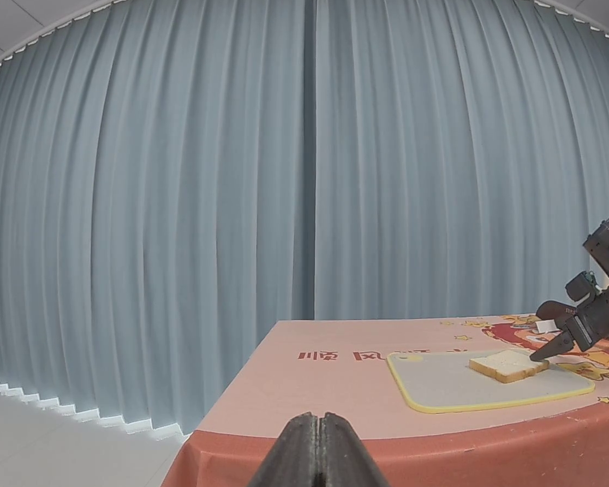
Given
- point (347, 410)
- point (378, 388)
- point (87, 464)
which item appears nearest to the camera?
point (347, 410)

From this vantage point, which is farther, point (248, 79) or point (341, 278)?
point (248, 79)

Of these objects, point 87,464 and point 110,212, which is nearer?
point 87,464

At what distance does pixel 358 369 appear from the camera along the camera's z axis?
15.09 inches

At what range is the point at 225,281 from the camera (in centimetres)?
131.7

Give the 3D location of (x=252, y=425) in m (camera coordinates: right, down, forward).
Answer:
(-0.051, 0.172, 0.235)

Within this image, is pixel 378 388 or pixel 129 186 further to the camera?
pixel 129 186

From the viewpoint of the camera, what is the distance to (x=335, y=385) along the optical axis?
330 mm

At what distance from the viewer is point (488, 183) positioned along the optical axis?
1.262 m

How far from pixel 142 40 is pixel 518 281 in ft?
8.502

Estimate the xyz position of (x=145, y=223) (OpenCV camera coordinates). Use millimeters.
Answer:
(-823, -117, 1362)

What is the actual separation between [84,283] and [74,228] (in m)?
0.333

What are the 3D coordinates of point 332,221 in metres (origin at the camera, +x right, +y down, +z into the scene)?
(0.124, -0.100, 1.287)

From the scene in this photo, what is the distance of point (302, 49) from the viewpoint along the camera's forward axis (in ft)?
4.535

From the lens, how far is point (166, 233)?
4.465 ft

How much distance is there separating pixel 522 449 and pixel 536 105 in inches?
72.92

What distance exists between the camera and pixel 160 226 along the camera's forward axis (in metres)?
1.367

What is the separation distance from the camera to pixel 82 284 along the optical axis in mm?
1350

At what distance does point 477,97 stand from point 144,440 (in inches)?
100.83

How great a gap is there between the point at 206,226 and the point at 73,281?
2.953 ft

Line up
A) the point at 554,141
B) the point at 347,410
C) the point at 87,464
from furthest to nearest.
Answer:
the point at 554,141, the point at 87,464, the point at 347,410

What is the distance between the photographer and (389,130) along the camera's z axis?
4.319 ft

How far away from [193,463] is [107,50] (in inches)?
92.84
